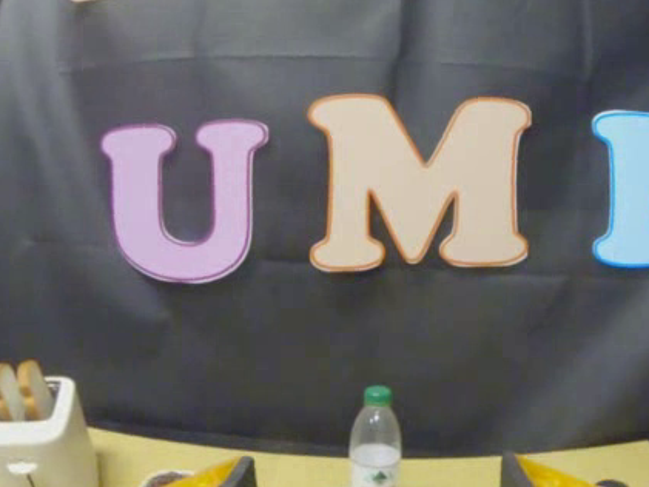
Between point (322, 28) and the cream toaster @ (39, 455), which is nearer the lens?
the cream toaster @ (39, 455)

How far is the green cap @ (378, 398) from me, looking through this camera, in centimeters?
54.7 centimeters

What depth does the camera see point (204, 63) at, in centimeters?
83.9 centimeters

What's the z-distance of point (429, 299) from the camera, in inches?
32.3 inches

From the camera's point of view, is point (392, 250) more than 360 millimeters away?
yes

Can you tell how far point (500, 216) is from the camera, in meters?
0.799 meters

